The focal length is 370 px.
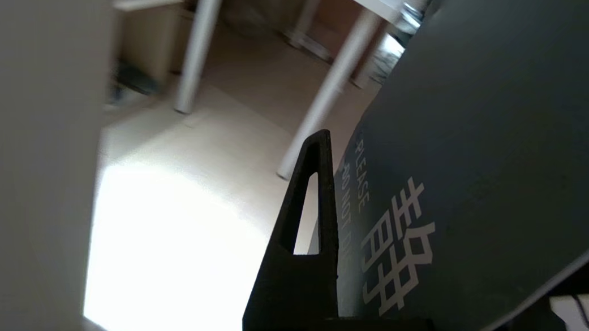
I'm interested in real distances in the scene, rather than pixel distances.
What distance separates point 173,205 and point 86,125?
736 millimetres

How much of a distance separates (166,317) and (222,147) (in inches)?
25.94

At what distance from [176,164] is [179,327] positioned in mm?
539

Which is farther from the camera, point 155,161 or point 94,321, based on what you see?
point 155,161

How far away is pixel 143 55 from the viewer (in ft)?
4.400

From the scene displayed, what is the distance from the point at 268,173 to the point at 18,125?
1055mm

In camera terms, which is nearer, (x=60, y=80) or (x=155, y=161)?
(x=60, y=80)

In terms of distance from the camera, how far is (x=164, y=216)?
1.110 m

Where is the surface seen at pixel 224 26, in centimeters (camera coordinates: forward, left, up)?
(209.8, 40.2, 79.0)

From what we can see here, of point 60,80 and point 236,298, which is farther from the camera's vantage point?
point 236,298

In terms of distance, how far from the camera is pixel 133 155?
121.7cm

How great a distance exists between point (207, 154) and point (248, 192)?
0.685 ft

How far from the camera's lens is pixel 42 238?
52.5cm

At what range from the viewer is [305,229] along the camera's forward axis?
1257 millimetres

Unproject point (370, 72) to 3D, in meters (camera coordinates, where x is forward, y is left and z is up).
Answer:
(2.351, -0.491, 0.603)

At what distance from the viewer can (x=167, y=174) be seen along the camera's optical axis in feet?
4.004

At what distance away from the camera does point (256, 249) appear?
1.167 m

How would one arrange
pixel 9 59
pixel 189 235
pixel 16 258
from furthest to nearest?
pixel 189 235, pixel 16 258, pixel 9 59

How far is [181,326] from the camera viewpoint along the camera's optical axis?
927 millimetres

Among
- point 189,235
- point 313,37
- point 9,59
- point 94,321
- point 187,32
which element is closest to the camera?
point 9,59

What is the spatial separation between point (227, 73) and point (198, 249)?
38.47 inches

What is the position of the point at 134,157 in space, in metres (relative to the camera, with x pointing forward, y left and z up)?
(1.212, 0.517, 0.026)

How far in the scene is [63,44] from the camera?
35.7 cm
